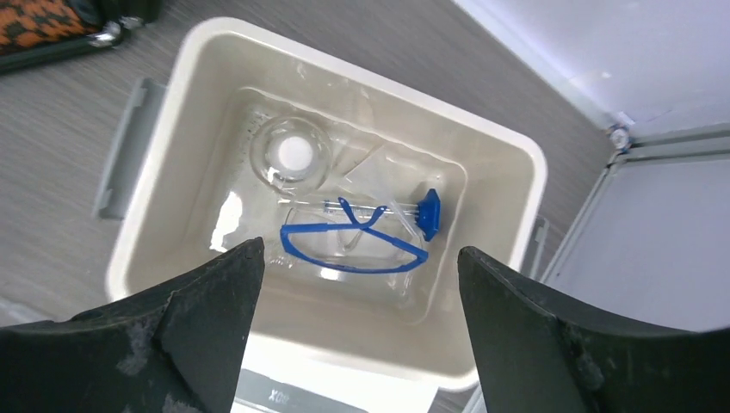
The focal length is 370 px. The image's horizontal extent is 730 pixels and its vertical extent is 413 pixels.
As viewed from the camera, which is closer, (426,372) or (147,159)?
(147,159)

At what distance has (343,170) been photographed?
1.361ft

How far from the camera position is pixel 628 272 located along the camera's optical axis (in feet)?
1.421

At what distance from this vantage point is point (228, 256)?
119 millimetres

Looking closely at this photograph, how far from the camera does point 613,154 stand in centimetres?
51.1

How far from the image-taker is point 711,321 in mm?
339

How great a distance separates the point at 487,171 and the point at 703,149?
285 mm

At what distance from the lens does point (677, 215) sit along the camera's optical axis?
0.421 meters

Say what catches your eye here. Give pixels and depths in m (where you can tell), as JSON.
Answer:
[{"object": "white bin", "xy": [197, 103], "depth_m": 0.270}, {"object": "clear flask", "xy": [293, 155]}, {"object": "blue goggles", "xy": [344, 266], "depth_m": 0.410}, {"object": "blue-capped tube", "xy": [428, 212], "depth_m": 0.399}, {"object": "clear funnel", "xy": [379, 177]}]

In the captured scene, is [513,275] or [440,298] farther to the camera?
[440,298]

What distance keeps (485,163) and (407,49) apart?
17.0cm

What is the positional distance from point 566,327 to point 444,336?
29.8 centimetres

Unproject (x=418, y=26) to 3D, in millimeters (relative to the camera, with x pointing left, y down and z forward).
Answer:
(-60, -211, 430)

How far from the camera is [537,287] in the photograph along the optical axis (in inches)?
3.83

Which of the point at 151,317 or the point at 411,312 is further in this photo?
the point at 411,312

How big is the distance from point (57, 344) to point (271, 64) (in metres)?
0.268

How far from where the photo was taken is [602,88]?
47.2 centimetres

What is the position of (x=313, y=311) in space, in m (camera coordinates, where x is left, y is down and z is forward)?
(0.049, 0.096, 0.341)
